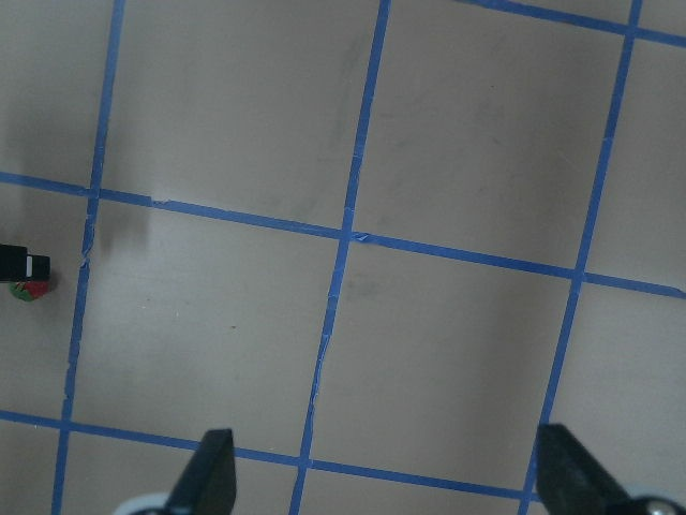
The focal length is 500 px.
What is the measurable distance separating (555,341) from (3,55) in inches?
23.60

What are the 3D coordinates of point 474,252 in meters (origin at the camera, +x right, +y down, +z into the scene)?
(0.128, -0.007, 0.493)

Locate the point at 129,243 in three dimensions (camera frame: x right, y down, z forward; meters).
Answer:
(-0.208, -0.016, 0.480)

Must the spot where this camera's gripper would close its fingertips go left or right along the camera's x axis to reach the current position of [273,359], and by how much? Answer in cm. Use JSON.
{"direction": "left", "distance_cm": 8.3}

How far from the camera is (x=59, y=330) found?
1.590 feet

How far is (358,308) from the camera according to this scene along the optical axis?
1.621ft

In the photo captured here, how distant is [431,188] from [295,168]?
13.3 centimetres

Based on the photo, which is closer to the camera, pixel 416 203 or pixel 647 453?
pixel 416 203

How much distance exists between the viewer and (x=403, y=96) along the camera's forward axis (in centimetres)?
47.6

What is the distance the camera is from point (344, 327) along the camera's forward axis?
0.49 meters

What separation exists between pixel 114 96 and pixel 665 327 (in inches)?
23.19

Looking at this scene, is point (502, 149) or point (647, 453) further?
point (647, 453)

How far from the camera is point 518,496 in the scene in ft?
1.70

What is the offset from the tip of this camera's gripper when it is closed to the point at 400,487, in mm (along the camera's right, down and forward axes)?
(45, 177, 352)

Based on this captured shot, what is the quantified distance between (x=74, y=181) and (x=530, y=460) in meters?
0.53

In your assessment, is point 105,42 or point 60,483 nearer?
point 105,42

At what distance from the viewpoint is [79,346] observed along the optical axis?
48.7 centimetres

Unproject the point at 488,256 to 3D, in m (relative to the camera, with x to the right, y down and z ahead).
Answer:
(0.142, -0.002, 0.493)

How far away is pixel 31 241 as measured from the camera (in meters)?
0.48

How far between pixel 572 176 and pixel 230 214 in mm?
336

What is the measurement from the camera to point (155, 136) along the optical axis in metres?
0.47

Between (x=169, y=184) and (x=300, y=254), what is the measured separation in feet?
0.47

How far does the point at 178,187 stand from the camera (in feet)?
1.56

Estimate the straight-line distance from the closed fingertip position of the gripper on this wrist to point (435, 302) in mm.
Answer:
345

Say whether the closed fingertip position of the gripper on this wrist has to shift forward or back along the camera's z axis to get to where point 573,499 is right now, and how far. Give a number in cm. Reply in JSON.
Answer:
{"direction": "back", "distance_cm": 3.9}
